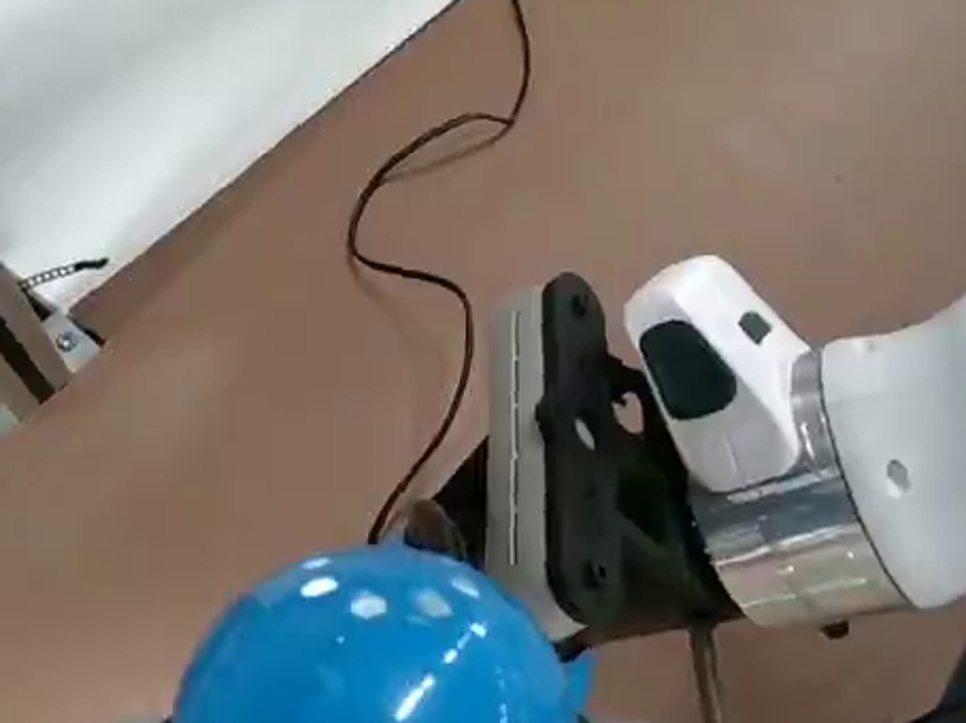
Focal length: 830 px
Operator: How distant is the lampshade near column 375, row 713 from the gripper fingertips (millimeters)?
Robot: 57
